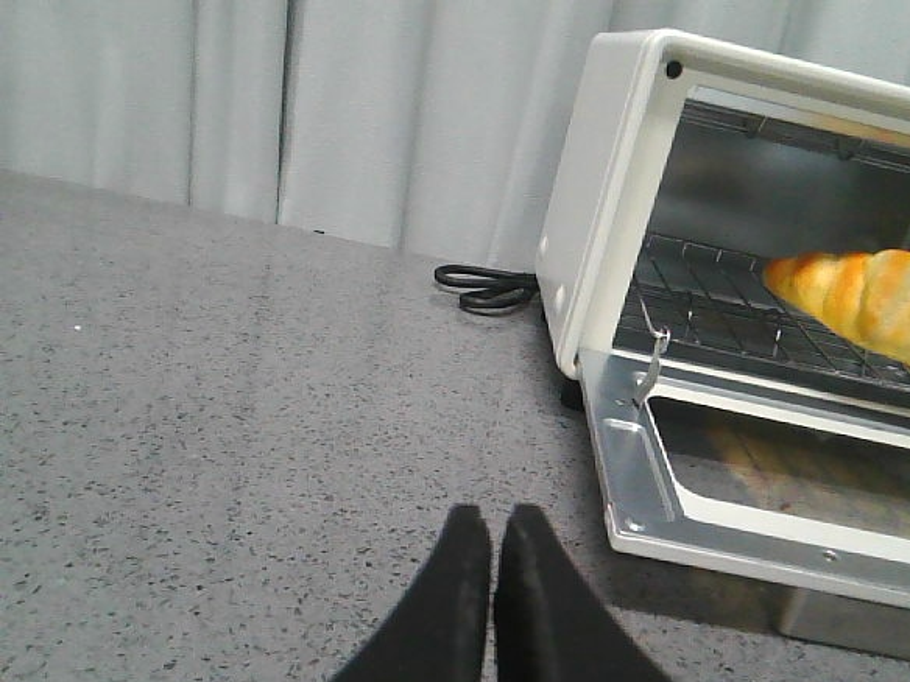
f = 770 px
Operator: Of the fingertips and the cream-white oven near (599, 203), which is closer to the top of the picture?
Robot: the cream-white oven near (599, 203)
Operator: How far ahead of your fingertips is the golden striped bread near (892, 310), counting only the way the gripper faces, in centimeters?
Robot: 26.8 centimeters
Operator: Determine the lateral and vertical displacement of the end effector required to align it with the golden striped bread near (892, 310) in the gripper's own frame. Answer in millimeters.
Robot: right by 200 millimeters; down by 49 millimeters
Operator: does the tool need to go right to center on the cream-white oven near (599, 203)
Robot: yes
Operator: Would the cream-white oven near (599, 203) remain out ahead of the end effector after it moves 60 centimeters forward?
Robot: no
